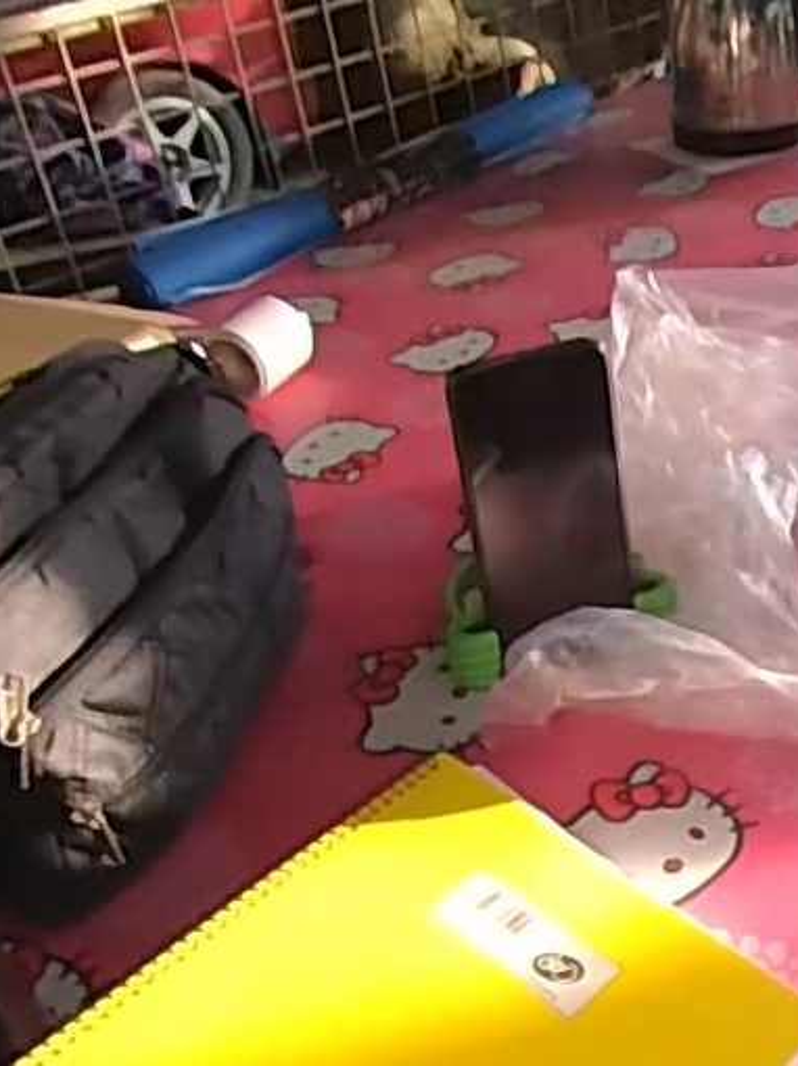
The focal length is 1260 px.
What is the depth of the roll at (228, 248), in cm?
115.1
